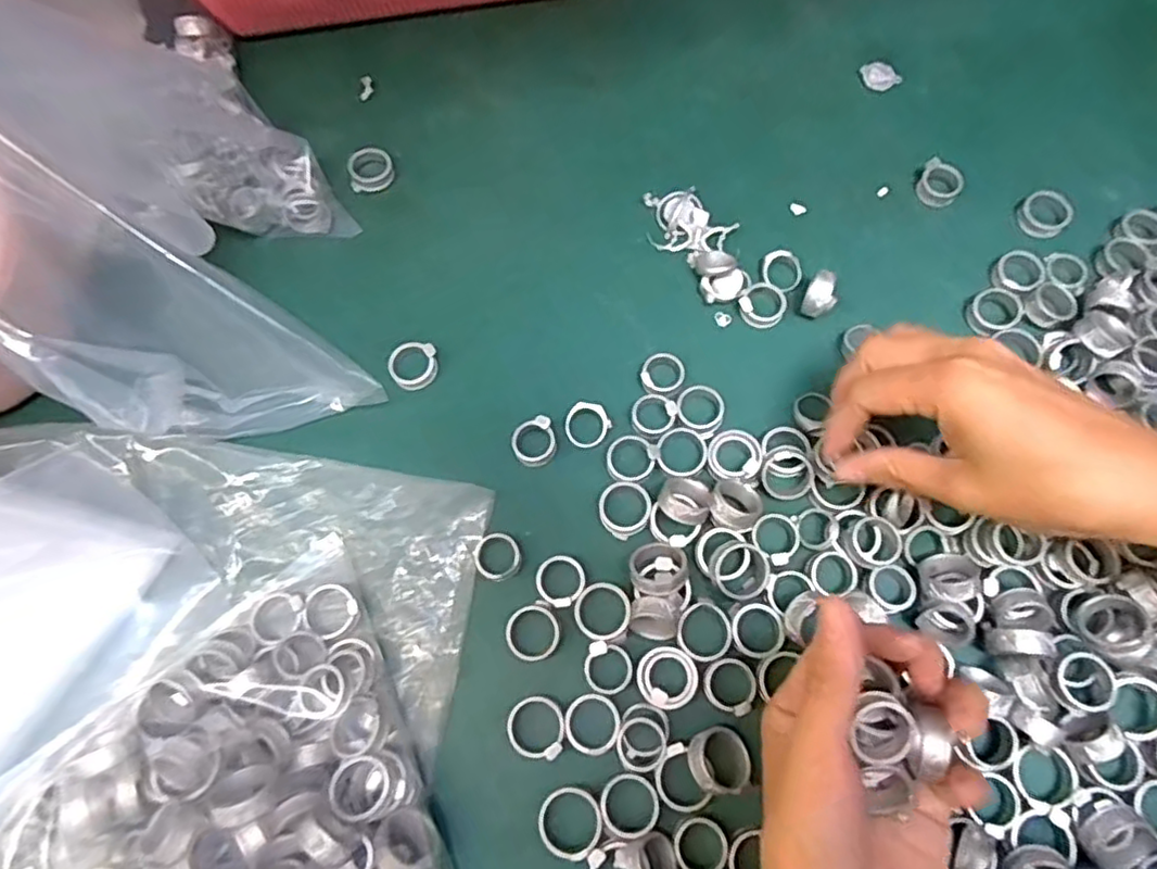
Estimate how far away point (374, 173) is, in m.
0.415
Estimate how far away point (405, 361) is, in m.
0.377
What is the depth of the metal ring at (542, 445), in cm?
36.2
